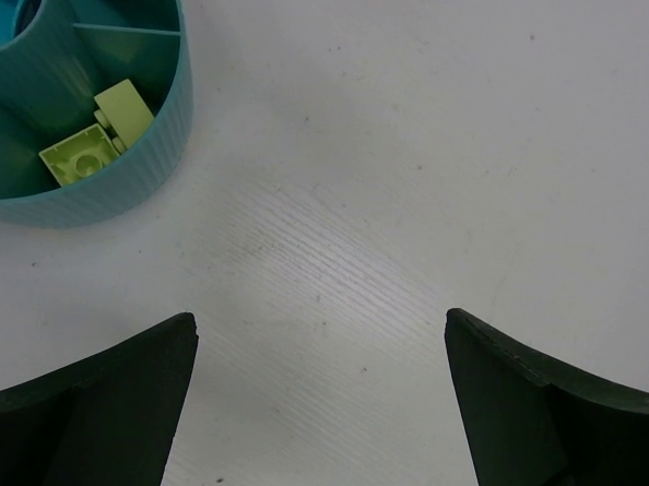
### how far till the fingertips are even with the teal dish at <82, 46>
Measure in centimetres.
11

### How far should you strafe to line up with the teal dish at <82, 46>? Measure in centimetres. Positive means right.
-10

